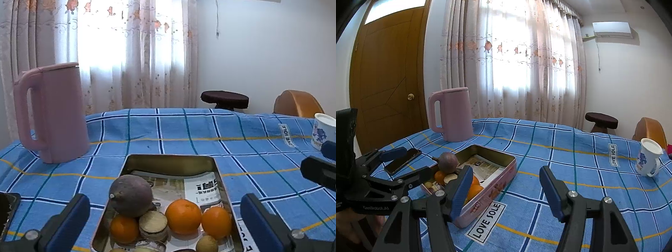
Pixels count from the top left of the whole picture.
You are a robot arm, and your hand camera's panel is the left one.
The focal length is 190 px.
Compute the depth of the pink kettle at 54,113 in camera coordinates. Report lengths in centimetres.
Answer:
roughly 33.5 cm
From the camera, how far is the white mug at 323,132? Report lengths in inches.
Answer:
roughly 15.8 in
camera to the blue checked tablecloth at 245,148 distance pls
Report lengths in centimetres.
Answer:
roughly 43.9 cm
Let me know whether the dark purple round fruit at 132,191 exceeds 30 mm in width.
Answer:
yep
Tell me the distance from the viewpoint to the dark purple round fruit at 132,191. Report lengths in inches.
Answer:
roughly 7.5 in
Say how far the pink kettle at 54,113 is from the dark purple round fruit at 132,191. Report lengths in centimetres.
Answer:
roughly 26.7 cm
